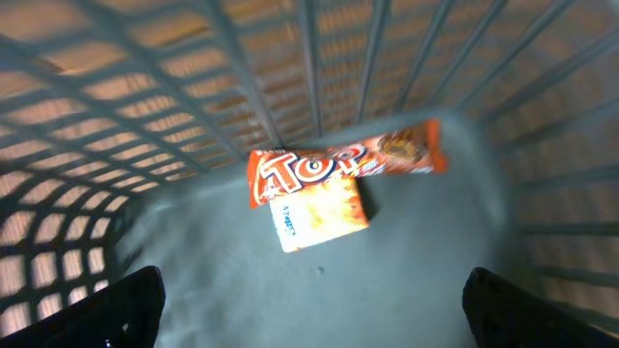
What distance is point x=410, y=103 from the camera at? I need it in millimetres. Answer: 268 millimetres
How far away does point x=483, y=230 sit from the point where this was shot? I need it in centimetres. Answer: 28.1 centimetres
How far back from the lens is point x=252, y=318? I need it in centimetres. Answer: 28.0 centimetres
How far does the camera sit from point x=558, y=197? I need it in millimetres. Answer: 227 millimetres
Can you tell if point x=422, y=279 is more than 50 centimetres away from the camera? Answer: no
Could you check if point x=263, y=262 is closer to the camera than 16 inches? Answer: yes
